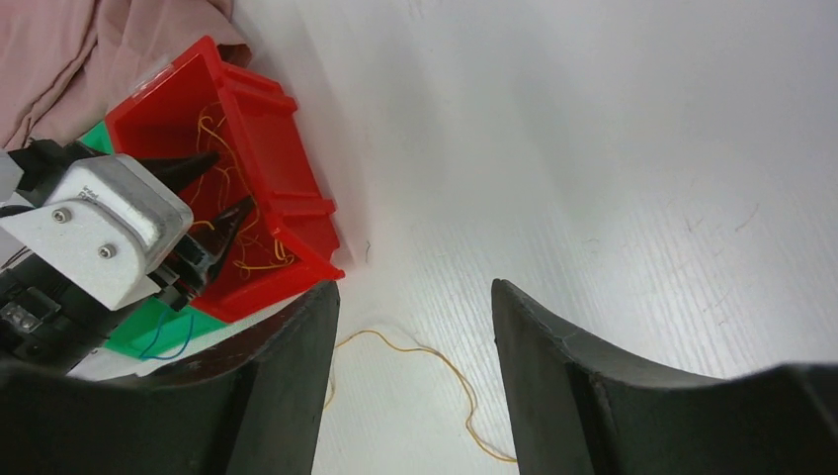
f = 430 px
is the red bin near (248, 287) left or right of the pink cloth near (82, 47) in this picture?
right

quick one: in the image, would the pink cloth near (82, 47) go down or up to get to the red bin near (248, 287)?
down

